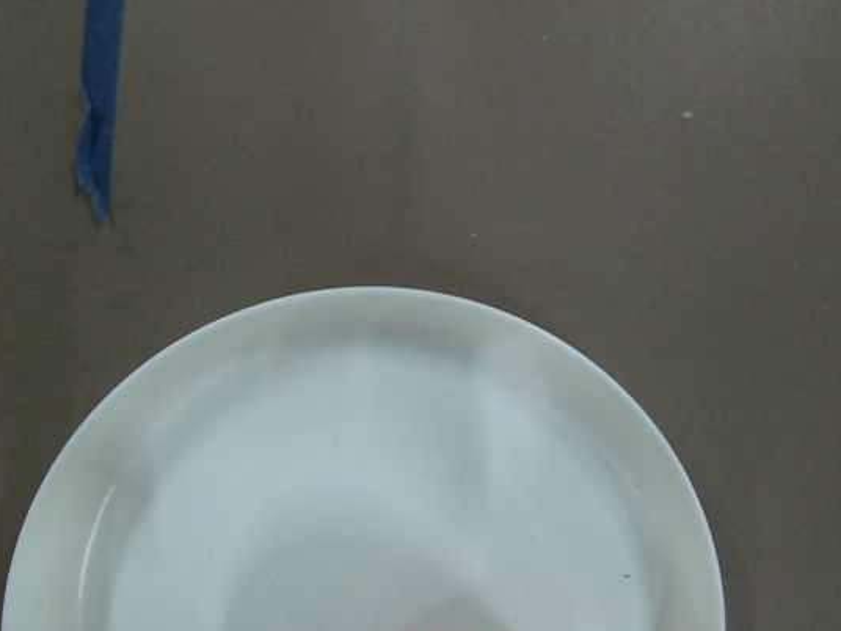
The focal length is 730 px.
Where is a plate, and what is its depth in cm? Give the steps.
Location: (355, 498)
Edge pixels: (27, 517), (703, 517)
Span in pixels = 703 - 27 = 676 px
Actual span: about 17.3 cm
Distance from the camera = focal length * actual span / span in pixels = 730 * 17.3 / 676 = 18.7 cm
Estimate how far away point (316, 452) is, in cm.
19.6
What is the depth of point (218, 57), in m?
0.20
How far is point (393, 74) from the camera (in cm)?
19.8
